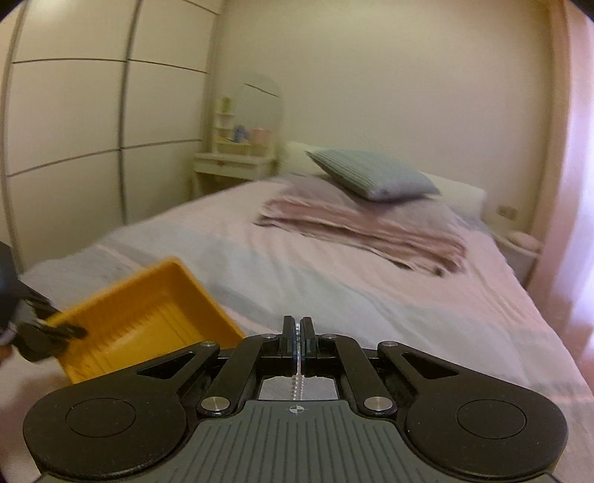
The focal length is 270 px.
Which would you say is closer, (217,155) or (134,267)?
(134,267)

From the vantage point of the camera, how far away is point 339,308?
587 millimetres

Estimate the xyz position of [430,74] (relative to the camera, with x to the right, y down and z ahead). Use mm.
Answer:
(944, -1292, 1476)

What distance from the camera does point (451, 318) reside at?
590mm

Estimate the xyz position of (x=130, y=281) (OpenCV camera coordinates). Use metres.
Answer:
(-0.252, 0.036, 0.365)

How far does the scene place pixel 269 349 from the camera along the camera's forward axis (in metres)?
0.093

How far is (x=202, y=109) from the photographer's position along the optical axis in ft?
6.711

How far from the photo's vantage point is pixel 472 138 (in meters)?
1.550

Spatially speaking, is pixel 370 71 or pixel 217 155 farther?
pixel 217 155

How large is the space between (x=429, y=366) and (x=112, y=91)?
197.2cm

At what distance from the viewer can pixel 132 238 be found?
762mm

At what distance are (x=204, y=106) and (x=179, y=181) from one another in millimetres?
701

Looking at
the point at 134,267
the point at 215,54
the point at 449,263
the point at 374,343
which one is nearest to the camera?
the point at 374,343

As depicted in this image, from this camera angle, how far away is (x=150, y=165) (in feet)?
5.788

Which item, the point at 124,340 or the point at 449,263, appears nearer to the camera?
the point at 124,340

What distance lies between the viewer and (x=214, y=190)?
2232 millimetres

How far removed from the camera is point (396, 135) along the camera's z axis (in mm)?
1751

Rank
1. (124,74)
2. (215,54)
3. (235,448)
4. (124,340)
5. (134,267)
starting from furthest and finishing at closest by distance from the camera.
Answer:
(215,54) → (124,74) → (134,267) → (124,340) → (235,448)

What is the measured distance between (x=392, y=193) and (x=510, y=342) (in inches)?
23.95

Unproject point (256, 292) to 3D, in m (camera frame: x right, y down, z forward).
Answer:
(-0.091, 0.080, 0.615)

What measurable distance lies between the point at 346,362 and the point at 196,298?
1.343ft

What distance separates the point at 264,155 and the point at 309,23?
118.4 cm

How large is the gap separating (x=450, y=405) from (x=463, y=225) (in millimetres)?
1536
